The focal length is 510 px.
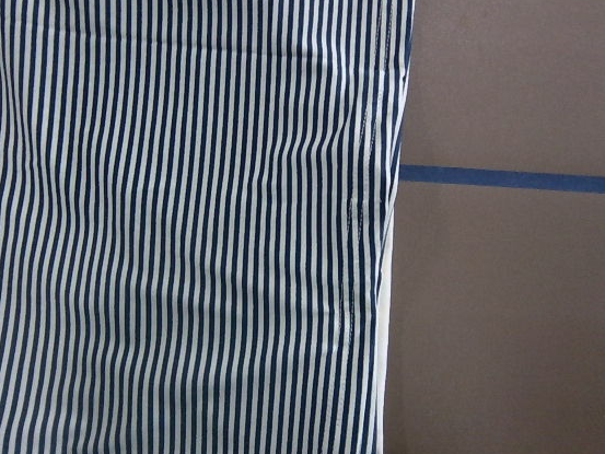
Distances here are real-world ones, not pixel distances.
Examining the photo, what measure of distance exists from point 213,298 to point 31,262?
0.386 feet

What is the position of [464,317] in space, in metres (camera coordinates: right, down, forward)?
(0.095, 0.053, 0.300)

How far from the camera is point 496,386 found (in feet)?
0.982

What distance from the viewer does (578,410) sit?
0.978 feet

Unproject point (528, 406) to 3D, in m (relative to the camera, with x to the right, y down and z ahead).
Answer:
(0.131, 0.104, 0.299)

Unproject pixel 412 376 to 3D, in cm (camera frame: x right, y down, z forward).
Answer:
(6.5, 8.8, 30.0)

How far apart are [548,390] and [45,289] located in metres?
0.307

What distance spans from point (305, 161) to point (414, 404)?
0.157 m

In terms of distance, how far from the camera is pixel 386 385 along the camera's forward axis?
301 mm

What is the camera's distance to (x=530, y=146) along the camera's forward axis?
11.92 inches

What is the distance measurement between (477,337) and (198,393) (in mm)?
168

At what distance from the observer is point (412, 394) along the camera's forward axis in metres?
0.300

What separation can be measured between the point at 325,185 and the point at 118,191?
5.00 inches

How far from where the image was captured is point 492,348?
11.80 inches

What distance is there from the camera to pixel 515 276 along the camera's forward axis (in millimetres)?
301

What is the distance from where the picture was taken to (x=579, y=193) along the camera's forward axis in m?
0.302

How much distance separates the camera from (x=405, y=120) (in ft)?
1.000

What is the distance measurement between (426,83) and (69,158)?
224 mm
